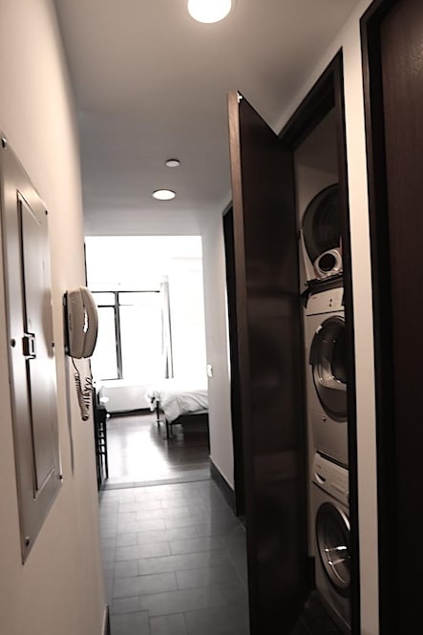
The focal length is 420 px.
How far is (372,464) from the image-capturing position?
5.02ft

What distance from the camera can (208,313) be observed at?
4.46 meters

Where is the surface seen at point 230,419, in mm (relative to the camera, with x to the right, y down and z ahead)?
(162, 890, 3591)

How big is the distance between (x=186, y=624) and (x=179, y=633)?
0.08m

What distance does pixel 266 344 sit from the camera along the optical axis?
186cm

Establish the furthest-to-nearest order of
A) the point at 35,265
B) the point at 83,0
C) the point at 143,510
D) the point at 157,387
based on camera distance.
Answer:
the point at 157,387 → the point at 143,510 → the point at 83,0 → the point at 35,265

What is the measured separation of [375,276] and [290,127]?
118 cm

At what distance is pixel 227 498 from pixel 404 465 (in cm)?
263

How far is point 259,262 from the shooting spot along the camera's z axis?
1.82 m

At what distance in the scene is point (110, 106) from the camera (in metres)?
2.18

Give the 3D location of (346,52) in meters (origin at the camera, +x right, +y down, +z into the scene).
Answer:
(0.51, -0.99, 1.73)

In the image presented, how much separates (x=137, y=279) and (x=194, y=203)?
5.75 metres

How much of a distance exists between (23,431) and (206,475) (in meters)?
4.20

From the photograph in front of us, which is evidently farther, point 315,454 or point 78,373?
point 315,454

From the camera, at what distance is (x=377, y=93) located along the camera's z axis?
5.03ft

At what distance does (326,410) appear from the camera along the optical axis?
7.05ft

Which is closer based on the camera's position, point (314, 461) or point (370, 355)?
point (370, 355)

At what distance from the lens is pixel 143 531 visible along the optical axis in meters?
3.19

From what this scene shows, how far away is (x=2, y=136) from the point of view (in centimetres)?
71

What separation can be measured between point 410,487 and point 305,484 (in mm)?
1087

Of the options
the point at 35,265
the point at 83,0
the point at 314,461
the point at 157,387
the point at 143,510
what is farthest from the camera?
the point at 157,387

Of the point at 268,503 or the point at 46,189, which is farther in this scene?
the point at 268,503

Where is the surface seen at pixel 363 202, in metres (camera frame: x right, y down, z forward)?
(0.54, -0.40, 1.59)
